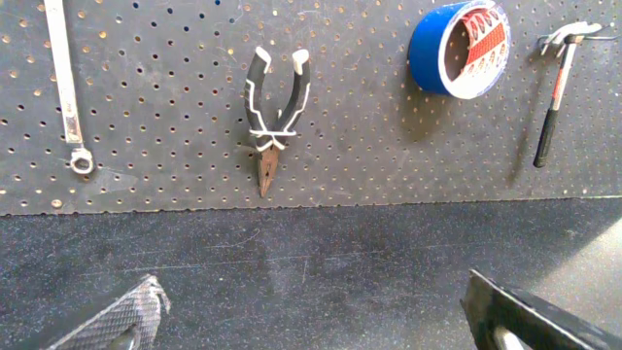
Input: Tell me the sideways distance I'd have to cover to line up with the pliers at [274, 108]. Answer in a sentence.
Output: The arm's lateral step to align the jaws with the pliers at [274, 108] is 1.9 inches to the left.
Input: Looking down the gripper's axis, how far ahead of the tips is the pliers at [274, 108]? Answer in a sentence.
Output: Along where the gripper points, the separation between its tips and the pliers at [274, 108] is 9.8 inches.
